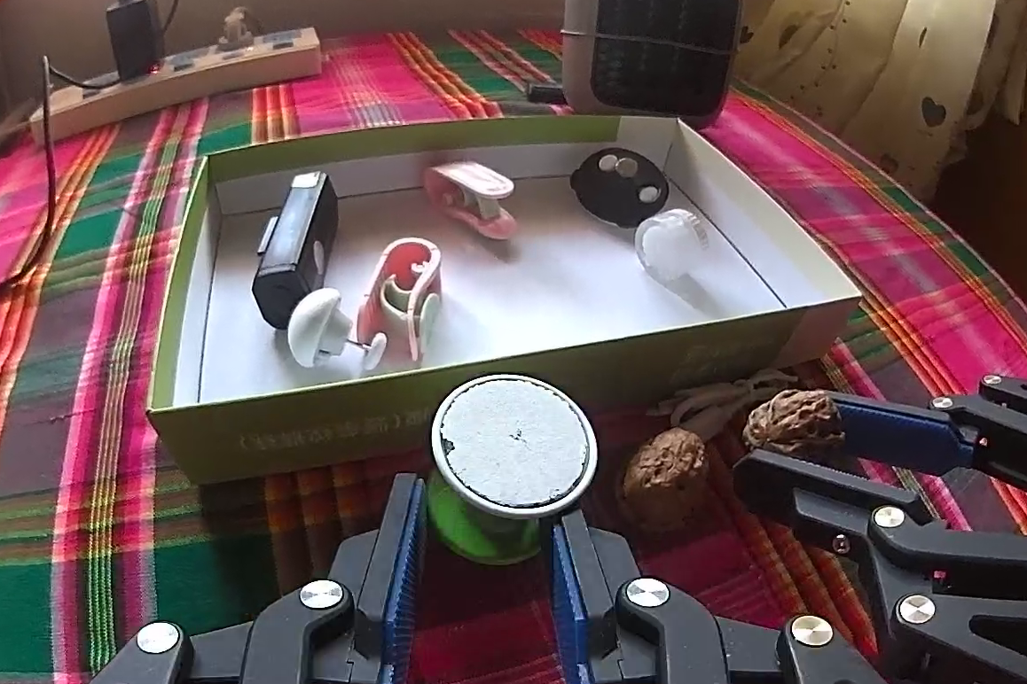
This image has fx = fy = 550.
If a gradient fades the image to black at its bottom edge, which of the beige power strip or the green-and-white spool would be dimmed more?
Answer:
the green-and-white spool
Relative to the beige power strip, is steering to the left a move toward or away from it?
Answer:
toward
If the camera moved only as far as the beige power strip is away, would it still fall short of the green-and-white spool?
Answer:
no
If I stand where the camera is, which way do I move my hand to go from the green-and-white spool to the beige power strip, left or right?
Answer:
left
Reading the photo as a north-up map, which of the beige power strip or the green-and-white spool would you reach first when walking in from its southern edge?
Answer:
the green-and-white spool
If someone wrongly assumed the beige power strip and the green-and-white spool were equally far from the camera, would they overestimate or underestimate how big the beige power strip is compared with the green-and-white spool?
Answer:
underestimate
